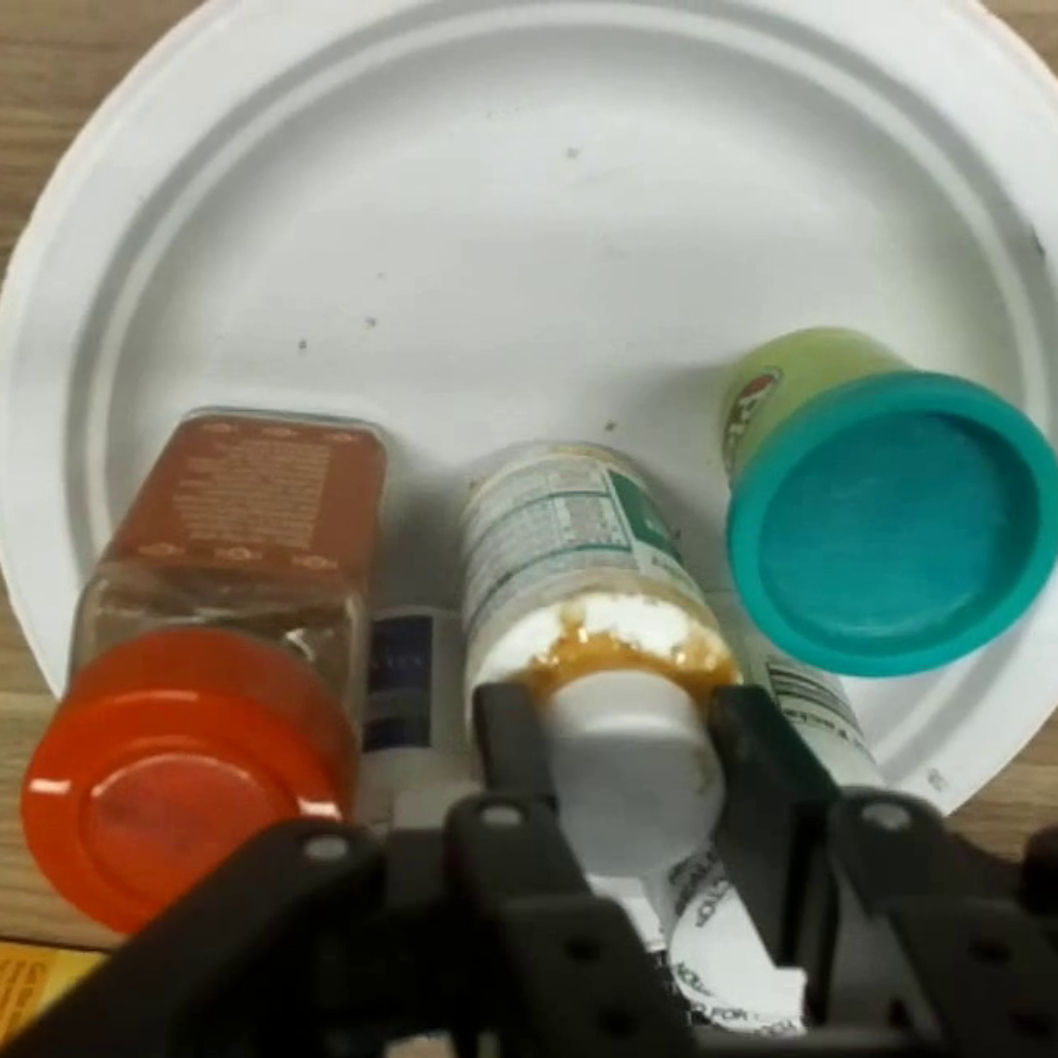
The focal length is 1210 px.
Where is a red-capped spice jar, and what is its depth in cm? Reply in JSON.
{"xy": [199, 742], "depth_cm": 15.2}
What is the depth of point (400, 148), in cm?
21.7
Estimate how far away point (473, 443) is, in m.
0.245
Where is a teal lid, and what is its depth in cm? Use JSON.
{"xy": [895, 532], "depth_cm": 19.1}
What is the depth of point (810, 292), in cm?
22.6
